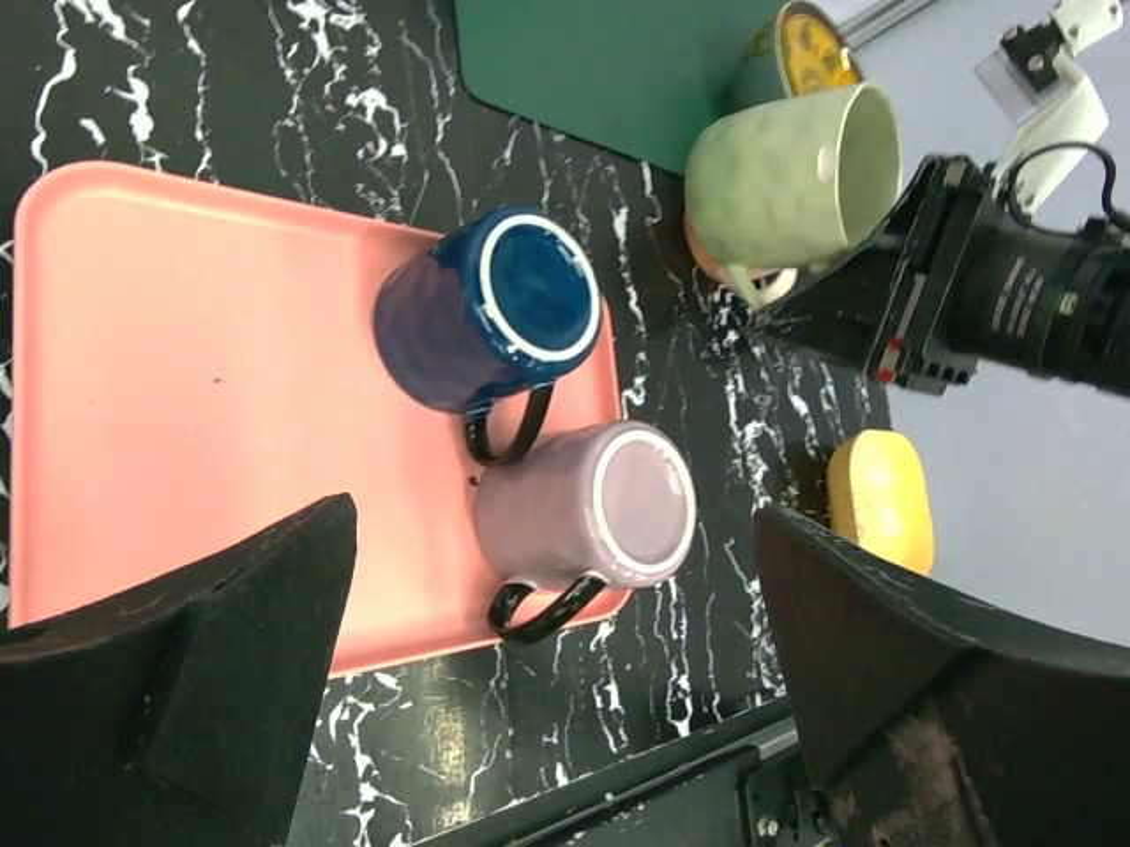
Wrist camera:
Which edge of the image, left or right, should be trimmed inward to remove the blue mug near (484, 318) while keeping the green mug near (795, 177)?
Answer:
Left
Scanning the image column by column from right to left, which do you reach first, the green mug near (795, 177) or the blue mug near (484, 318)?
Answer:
The green mug
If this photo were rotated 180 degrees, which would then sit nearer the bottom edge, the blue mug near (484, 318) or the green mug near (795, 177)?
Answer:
The green mug
